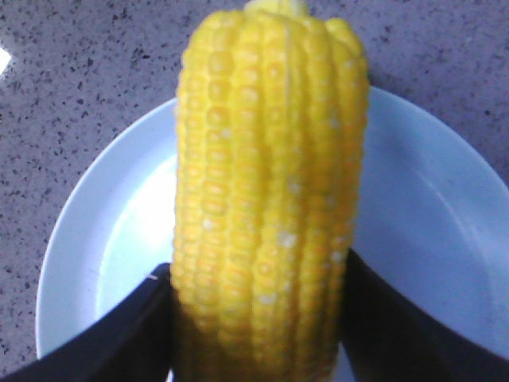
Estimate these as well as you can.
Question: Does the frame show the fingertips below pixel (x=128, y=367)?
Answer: no

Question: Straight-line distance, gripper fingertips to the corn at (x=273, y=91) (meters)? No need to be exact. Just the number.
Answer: 0.06

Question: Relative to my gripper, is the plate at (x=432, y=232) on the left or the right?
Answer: right

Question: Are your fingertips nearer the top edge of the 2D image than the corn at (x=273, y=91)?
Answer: no

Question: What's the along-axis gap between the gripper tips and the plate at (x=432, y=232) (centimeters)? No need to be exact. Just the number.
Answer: 4

